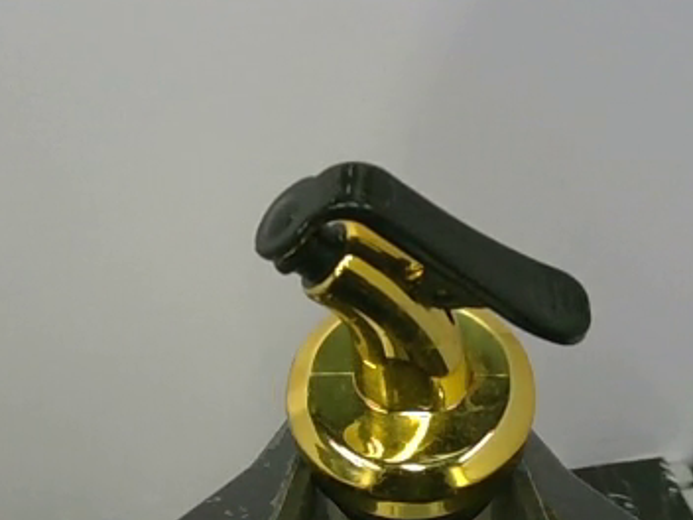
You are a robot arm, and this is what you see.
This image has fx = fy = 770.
the spot at pixel (367, 150) depth value (inches): 18
distance from camera to the spot at pixel (69, 318) (inches): 20
the spot at pixel (396, 353) / the spot at pixel (52, 430) distance (inches): 21
the spot at pixel (335, 71) distance from lens (inches): 17
range the spot at pixel (99, 6) to the spot at pixel (335, 71) (inches): 5
